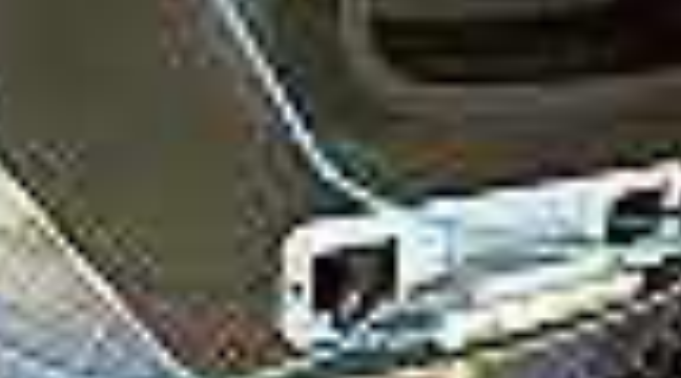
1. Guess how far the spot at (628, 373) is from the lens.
113.7 cm
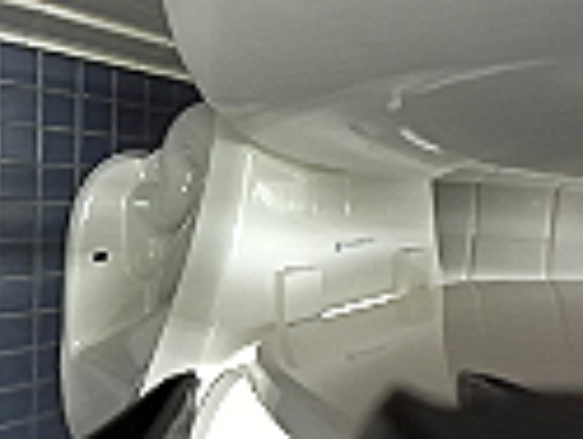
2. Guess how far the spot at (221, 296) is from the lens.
26.4 cm
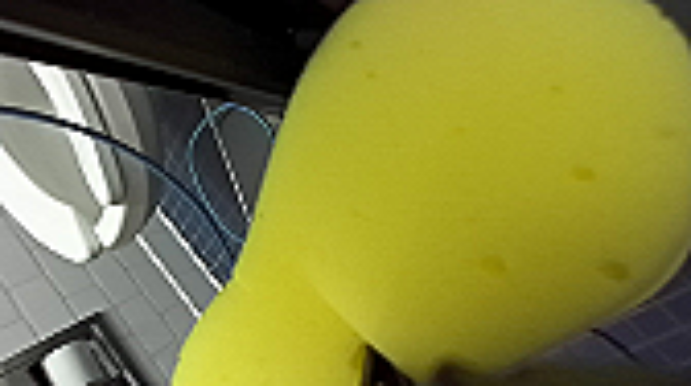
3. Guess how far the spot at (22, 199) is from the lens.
61.0 cm
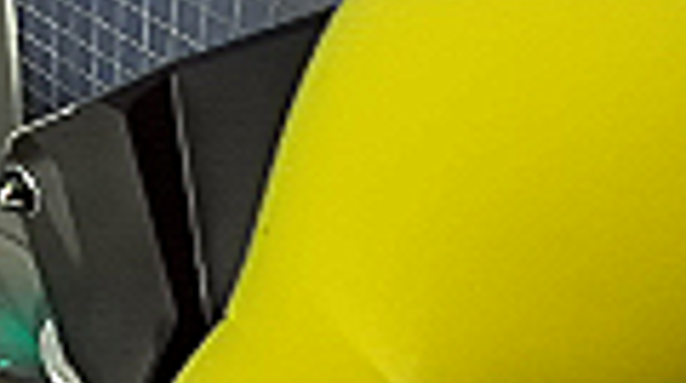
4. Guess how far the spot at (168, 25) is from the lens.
70.2 cm
